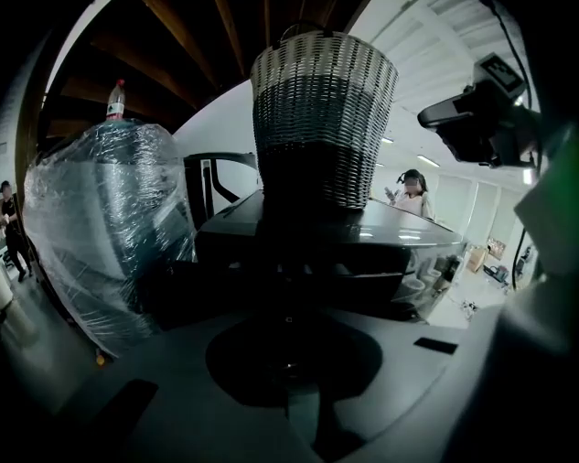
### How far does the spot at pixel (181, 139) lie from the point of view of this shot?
45.3 inches.

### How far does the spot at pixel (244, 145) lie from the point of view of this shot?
50.1 inches.

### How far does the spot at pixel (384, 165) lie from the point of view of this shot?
150.1 inches.

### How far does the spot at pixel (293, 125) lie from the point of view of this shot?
9.9 inches.

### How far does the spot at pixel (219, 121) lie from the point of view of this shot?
44.5 inches.

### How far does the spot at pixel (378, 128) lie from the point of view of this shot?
10.6 inches.

